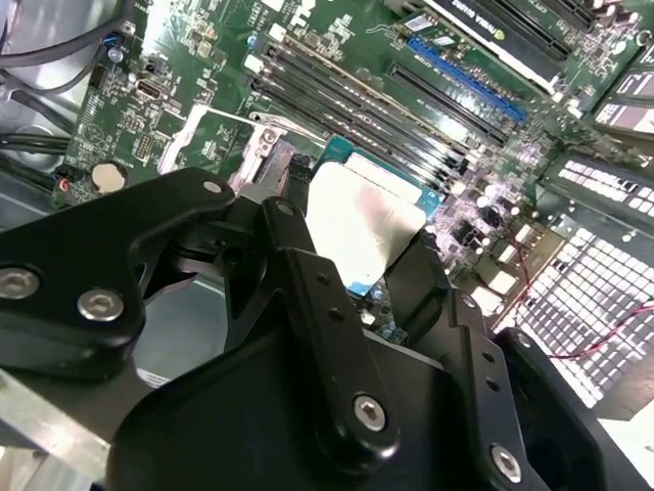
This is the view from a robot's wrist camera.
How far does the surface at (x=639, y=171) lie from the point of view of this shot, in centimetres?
21.3 cm
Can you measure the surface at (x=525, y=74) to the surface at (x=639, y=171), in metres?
0.087 m
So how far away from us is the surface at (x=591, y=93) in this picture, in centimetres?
26.2 cm
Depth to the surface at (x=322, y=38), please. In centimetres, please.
23.9 cm
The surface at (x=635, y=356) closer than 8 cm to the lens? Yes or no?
no
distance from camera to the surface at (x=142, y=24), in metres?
0.230 m
